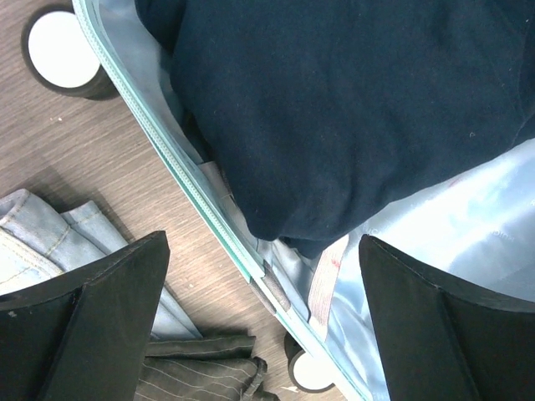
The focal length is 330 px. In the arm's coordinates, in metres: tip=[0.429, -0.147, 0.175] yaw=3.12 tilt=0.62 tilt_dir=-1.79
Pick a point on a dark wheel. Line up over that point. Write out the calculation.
Dark wheel: pixel (60, 58)
Spot straight below the gripper: (255, 218)
Gap right in the image ≈ -0.116 m
Gap up in the image ≈ 0.088 m
Image right, in the arm's axes = (cos(yaw), sin(yaw)) = (cos(3.12), sin(3.12)) = (-1.000, 0.022)
Image up, in the arm's axes = (-sin(yaw), cos(yaw)) = (-0.022, -1.000)
Move = gap right · image right + gap up · image up = -0.116 · (-1.000, 0.022) + 0.088 · (-0.022, -1.000) = (0.114, -0.091) m
New position = tip + move = (0.429, -0.147) + (0.114, -0.091) = (0.543, -0.238) m
Distance to move = √(0.114² + (-0.091)²) = 0.146 m
Lined up before the move (within 0.02 m)? 0.146 ≥ 0.02, so no
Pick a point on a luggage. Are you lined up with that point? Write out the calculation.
Luggage: pixel (469, 225)
Spot straight below the gripper: (255, 218)
Gap right in the image ≈ 0.235 m
Gap up in the image ≈ -0.056 m
Image right, in the arm's axes = (cos(yaw), sin(yaw)) = (cos(3.12), sin(3.12)) = (-1.000, 0.022)
Image up, in the arm's axes = (-sin(yaw), cos(yaw)) = (-0.022, -1.000)
Move = gap right · image right + gap up · image up = 0.235 · (-1.000, 0.022) + (-0.056) · (-0.022, -1.000) = (-0.234, 0.061) m
New position = tip + move = (0.429, -0.147) + (-0.234, 0.061) = (0.195, -0.086) m
Distance to move = √((-0.234)² + 0.061²) = 0.242 m
Lined up (within 0.02 m)? 0.242 ≥ 0.02, so no
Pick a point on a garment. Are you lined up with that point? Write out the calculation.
Garment: pixel (337, 108)
Spot straight below the gripper: (255, 218)
Gap right in the image ≈ 0.056 m
Gap up in the image ≈ 0.058 m
Image right, in the arm's axes = (cos(yaw), sin(yaw)) = (cos(3.12), sin(3.12)) = (-1.000, 0.022)
Image up, in the arm's axes = (-sin(yaw), cos(yaw)) = (-0.022, -1.000)
Move = gap right · image right + gap up · image up = 0.056 · (-1.000, 0.022) + 0.058 · (-0.022, -1.000) = (-0.057, -0.057) m
New position = tip + move = (0.429, -0.147) + (-0.057, -0.057) = (0.372, -0.204) m
Distance to move = √((-0.057)² + (-0.057)²) = 0.081 m
Lined up (within 0.02 m)? 0.081 ≥ 0.02, so no
